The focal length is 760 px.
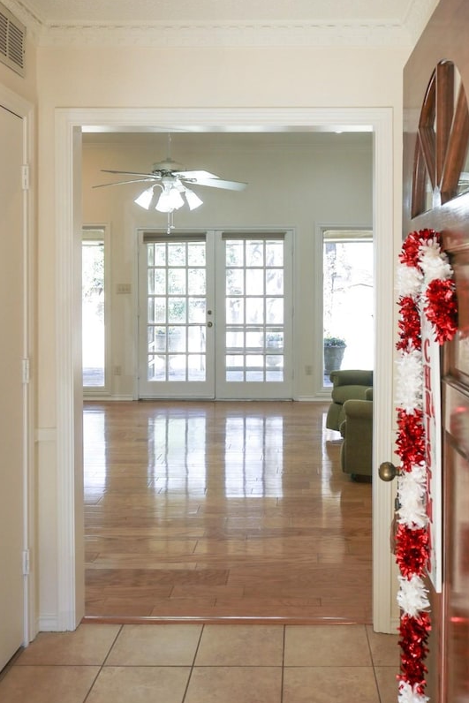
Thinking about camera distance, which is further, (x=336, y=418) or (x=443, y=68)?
(x=336, y=418)

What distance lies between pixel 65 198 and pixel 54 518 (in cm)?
143

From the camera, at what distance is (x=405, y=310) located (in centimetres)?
184

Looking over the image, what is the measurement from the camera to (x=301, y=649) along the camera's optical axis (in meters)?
3.22

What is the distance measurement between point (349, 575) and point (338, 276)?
6563 millimetres

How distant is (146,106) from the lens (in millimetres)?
3296

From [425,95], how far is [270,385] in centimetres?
818

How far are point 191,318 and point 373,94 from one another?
675 cm

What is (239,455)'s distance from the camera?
6.84 m

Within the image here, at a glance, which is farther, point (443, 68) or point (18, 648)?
point (18, 648)

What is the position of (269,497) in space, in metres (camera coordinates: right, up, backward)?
(0.26, -1.06, -5.55)

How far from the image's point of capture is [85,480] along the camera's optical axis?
19.9 ft

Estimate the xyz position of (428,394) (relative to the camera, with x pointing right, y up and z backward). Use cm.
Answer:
(44, -10, -173)

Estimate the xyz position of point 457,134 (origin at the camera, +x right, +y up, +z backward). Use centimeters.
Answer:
(44, 43, -151)

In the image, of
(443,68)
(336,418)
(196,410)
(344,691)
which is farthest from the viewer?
(196,410)

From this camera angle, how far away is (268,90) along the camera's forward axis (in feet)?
10.8

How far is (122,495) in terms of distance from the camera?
5583 millimetres

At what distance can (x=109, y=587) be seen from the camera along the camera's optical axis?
389 cm

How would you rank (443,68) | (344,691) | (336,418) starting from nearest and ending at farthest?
(443,68), (344,691), (336,418)

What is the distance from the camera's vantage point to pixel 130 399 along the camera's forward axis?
990 centimetres

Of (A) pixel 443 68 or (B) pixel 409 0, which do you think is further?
(B) pixel 409 0

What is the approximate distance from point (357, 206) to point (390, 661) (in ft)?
24.4

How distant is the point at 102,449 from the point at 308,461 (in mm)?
1953
